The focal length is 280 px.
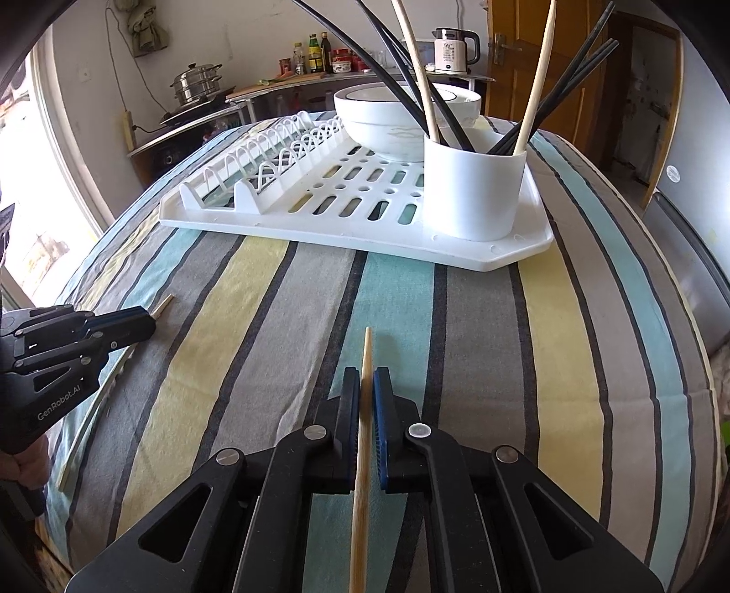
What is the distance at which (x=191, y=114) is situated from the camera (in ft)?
2.744

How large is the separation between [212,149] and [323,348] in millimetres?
469

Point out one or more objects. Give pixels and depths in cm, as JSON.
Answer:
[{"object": "white cup", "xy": [475, 191], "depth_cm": 13.4}, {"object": "white drying rack", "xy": [356, 228], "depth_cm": 17.5}]

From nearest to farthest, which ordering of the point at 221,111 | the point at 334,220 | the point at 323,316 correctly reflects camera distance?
the point at 323,316 → the point at 334,220 → the point at 221,111

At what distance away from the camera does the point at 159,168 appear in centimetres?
105.4

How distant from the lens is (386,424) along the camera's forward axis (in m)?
0.079

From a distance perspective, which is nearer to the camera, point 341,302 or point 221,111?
point 341,302

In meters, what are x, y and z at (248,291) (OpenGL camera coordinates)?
(-0.070, 0.009, -0.164)

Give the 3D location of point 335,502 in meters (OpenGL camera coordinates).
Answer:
(-0.010, -0.076, -0.090)

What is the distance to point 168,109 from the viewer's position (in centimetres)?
101.5

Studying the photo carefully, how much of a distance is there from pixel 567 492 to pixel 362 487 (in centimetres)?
9.1

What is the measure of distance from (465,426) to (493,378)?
0.027m

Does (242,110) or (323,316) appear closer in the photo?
(323,316)

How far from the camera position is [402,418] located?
0.083 m

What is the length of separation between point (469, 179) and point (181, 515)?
176mm

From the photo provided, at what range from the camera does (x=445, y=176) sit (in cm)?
13.8

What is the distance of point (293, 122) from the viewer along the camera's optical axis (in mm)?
321

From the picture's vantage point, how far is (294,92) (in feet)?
3.481
